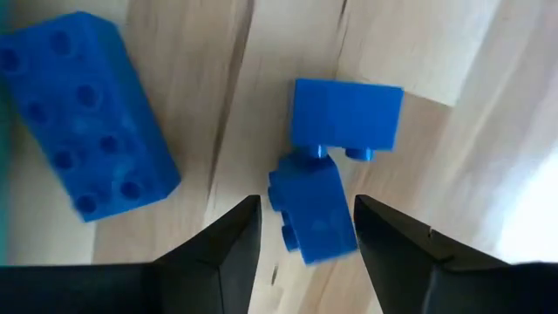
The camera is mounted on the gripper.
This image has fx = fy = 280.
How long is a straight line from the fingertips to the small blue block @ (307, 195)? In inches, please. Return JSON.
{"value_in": 0.6}
